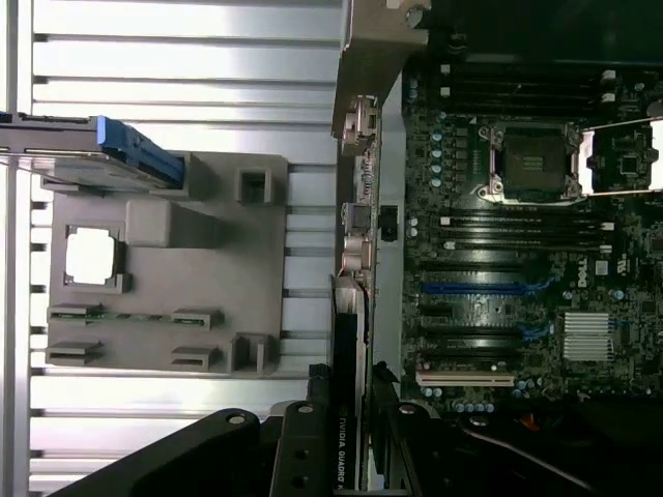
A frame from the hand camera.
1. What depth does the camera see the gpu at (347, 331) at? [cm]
around 14.0 centimetres
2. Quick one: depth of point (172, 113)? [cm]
around 38.9 centimetres
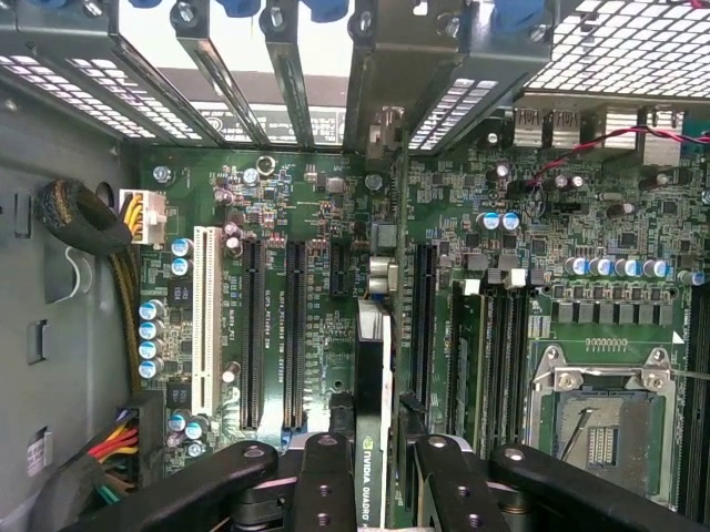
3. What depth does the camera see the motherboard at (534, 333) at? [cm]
around 21.7 centimetres
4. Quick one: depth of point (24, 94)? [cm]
around 13.6 centimetres
